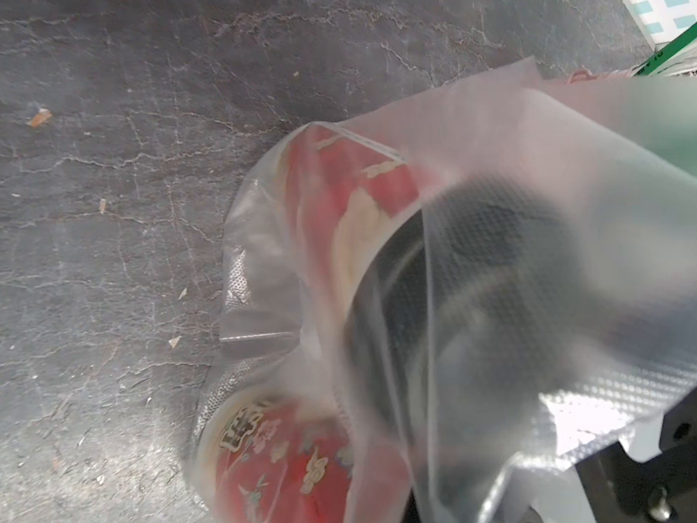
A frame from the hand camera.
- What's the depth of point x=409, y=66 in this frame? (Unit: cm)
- ~30.7 centimetres
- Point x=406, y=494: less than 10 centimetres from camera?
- yes
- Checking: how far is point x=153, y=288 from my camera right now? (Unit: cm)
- ~24.1 centimetres
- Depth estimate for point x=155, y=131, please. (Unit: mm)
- ~230 millimetres
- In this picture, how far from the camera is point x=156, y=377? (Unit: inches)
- ~9.8 inches
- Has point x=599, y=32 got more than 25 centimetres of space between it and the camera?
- yes
